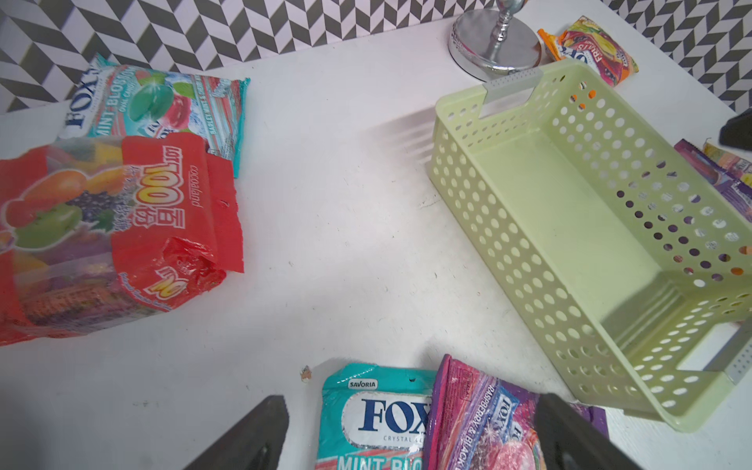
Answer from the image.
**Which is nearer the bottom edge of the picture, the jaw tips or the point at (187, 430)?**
The point at (187, 430)

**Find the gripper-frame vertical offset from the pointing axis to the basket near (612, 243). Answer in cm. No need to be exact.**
Down by 5 cm

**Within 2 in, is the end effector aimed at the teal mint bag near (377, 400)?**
No

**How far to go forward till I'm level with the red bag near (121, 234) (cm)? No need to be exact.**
11 cm

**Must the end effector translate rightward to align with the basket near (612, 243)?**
Yes

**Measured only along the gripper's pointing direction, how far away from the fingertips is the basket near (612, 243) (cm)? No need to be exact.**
22 cm

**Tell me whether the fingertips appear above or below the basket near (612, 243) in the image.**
Below

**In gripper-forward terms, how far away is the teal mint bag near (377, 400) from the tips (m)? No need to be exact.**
0.07 m

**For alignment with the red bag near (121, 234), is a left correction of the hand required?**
Yes

